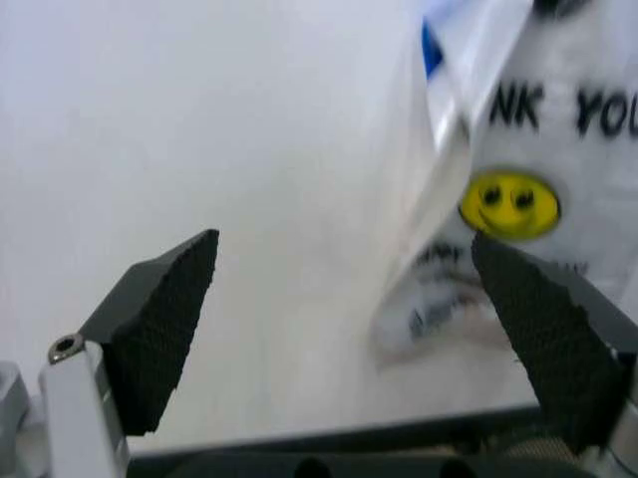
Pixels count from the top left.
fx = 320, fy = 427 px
- From the camera, how far is the spot at (320, 93)? I need it in cm. Round it. Digits only.
= 33
- I want to know how far the spot at (289, 385) is from the camera. I need it in cm. Round it. Digits only.
= 47
- Now determine: the spot at (487, 355) or the spot at (32, 127), which is farther from the camera?
= spot at (487, 355)
- Report the depth value at the spot at (258, 343). I need it in cm. Round it. Digits only.
= 43
- Need depth of the spot at (160, 100) from the camera. I need it in cm. Round it. Digits only.
= 31
- Checking: how far is the spot at (570, 89) from my camera right now? I need it in cm. Round it. Digits only.
= 33
- distance from the spot at (289, 385) to the spot at (258, 343)? I need it in cm. Round it. Digits only.
= 8
